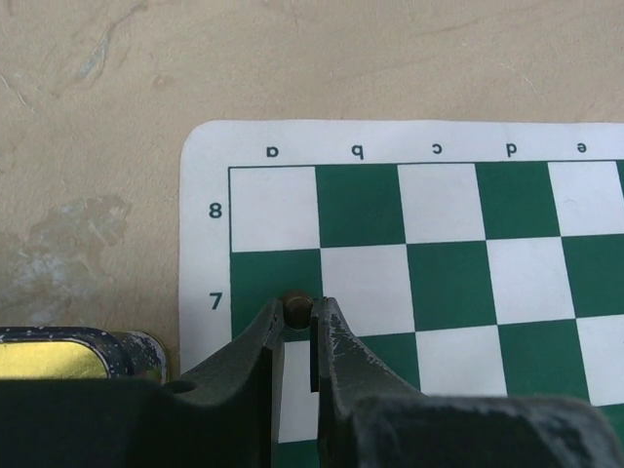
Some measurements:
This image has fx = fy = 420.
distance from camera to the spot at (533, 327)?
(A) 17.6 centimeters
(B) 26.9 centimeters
(A) 17.6 centimeters
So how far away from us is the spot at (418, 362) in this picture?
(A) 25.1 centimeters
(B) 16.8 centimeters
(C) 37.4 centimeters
(B) 16.8 centimeters
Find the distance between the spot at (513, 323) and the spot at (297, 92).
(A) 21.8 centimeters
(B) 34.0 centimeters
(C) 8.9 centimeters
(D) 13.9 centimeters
(D) 13.9 centimeters
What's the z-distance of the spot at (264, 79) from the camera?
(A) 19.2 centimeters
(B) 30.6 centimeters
(A) 19.2 centimeters
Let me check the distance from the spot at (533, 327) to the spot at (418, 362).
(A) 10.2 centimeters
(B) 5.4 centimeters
(B) 5.4 centimeters
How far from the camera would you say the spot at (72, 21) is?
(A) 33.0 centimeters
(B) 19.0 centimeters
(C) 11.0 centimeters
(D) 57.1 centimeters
(B) 19.0 centimeters
